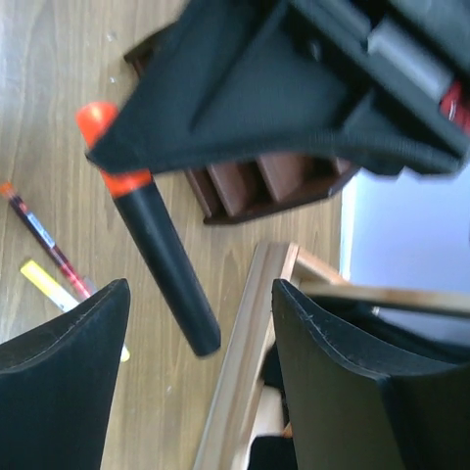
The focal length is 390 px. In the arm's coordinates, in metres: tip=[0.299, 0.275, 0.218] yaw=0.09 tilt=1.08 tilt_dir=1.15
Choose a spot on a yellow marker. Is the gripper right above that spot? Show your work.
Yellow marker: pixel (31, 269)
Going straight down, the gripper lands at: (193, 287)
Offset right in the picture ≈ -0.001 m
Offset up in the picture ≈ -0.002 m
Picture right, in the arm's axes = (cos(yaw), sin(yaw)) = (cos(0.09), sin(0.09)) = (0.996, 0.090)
Picture up, in the arm's axes = (-sin(yaw), cos(yaw)) = (-0.090, 0.996)
Move = offset right × picture right + offset up × picture up = -0.001 × (0.996, 0.090) + (-0.002) × (-0.090, 0.996) = (-0.001, -0.002) m
Goal = tip + move = (0.299, 0.275) + (-0.001, -0.002) = (0.298, 0.273) m
Length of the move = √((-0.001)² + (-0.002)²) = 0.002 m
Lined up (within 0.02 m)? 0.002 < 0.02, so yes
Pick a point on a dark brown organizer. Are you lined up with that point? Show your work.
Dark brown organizer: pixel (234, 193)
Going straight down, the gripper lands at: (193, 287)
Offset right in the picture ≈ 0.178 m
Offset up in the picture ≈ 0.066 m
Picture right, in the arm's axes = (cos(yaw), sin(yaw)) = (cos(0.09), sin(0.09)) = (0.996, 0.090)
Picture up, in the arm's axes = (-sin(yaw), cos(yaw)) = (-0.090, 0.996)
Move = offset right × picture right + offset up × picture up = 0.178 × (0.996, 0.090) + 0.066 × (-0.090, 0.996) = (0.171, 0.082) m
Goal = tip + move = (0.299, 0.275) + (0.171, 0.082) = (0.470, 0.357) m
Length of the move = √(0.171² + 0.082²) = 0.190 m
Lined up (within 0.02 m)? 0.190 ≥ 0.02, so no
